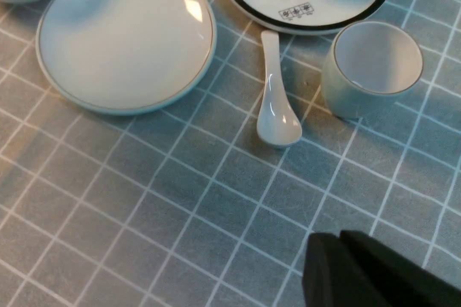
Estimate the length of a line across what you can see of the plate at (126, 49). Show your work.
True size ≈ 17.2 cm
Opposite edges: (37, 57), (212, 57)
Apparent size = 212 - 37 = 175 px
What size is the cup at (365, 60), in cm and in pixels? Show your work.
True size ≈ 7.5 cm
Opposite edges: (350, 24), (385, 106)
Apparent size = √((385 - 350)² + (106 - 24)²) = 89 px
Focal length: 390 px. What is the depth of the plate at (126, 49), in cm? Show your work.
Depth = focal length × true size / apparent size = 390 × 17.2 / 175 = 38.3 cm
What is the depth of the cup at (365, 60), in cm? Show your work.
Depth = focal length × true size / apparent size = 390 × 7.5 / 89 = 32.9 cm
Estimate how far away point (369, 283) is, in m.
0.087
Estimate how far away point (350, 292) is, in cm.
8.5
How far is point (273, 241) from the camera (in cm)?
34.1
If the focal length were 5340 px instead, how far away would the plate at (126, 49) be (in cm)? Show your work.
Depth = focal length × true size / apparent size = 5340 × 17.2 / 175 = 524.8 cm
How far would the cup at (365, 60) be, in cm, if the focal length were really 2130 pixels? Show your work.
Depth = focal length × true size / apparent size = 2130 × 7.5 / 89 = 179.5 cm
